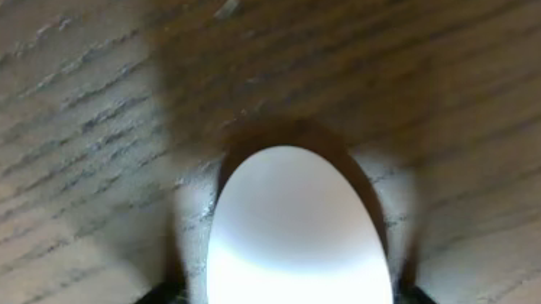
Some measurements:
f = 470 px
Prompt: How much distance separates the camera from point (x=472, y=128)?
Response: approx. 7.3 centimetres

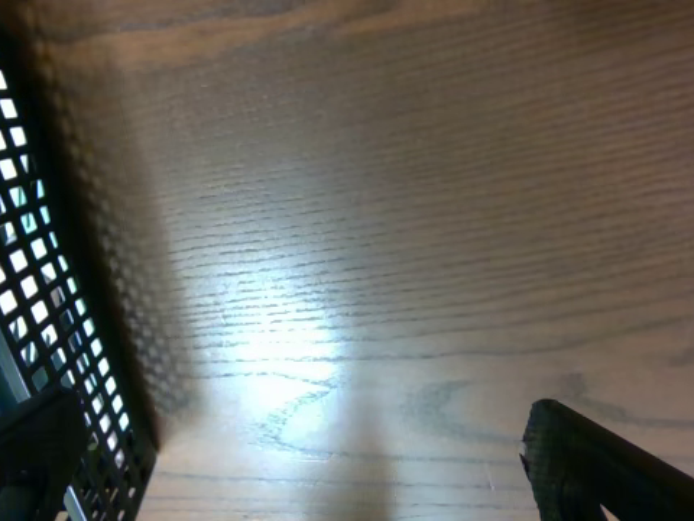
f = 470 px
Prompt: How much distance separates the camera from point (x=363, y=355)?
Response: approx. 25.9 centimetres

